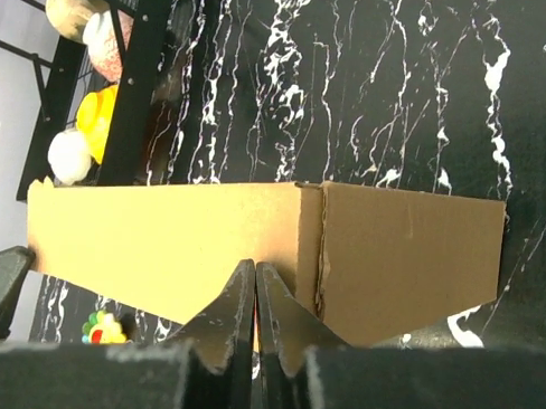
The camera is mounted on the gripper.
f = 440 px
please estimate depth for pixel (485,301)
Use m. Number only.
0.255
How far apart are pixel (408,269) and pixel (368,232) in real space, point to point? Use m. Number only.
0.037
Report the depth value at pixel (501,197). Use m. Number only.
0.283
